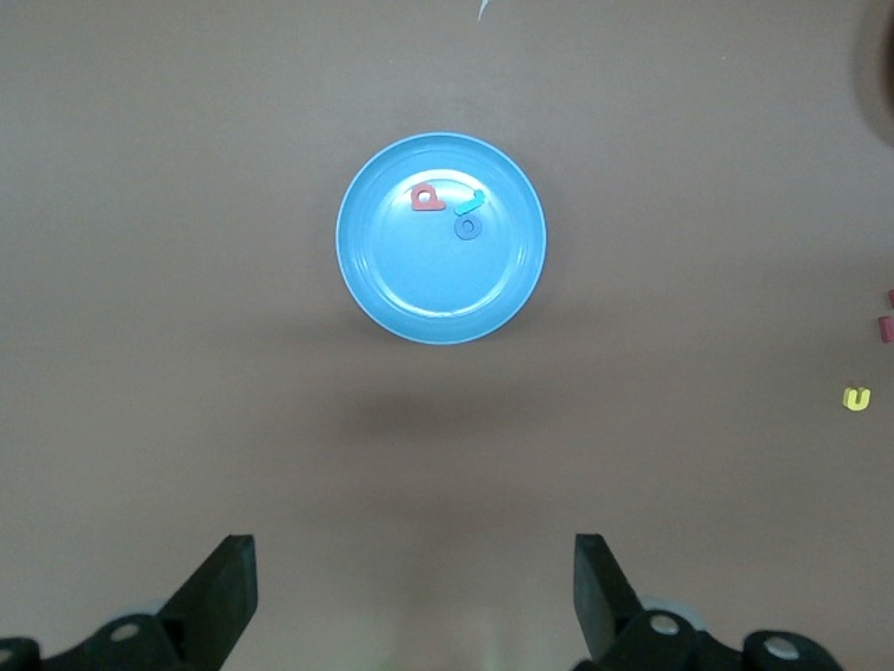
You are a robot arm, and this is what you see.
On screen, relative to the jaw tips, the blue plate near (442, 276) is higher.
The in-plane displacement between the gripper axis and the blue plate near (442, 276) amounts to 0.1 centimetres to the right and 9.4 centimetres up.
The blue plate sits 53.5 centimetres from the camera.
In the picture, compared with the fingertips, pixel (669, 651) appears lower.
